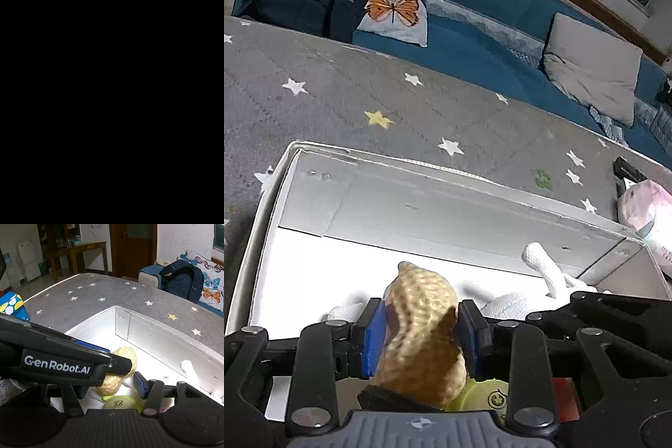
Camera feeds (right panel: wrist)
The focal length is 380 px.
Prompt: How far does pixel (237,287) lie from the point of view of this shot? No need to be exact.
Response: Close to 12 centimetres.

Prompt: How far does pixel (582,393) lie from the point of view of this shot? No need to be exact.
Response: Close to 8 centimetres.

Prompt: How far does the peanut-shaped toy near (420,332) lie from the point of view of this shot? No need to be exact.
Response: Close to 15 centimetres.

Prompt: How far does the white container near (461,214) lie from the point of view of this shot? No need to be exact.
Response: Close to 23 centimetres.

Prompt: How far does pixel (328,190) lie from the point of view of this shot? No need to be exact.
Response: Close to 20 centimetres.

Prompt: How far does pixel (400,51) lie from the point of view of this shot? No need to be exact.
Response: Close to 122 centimetres.

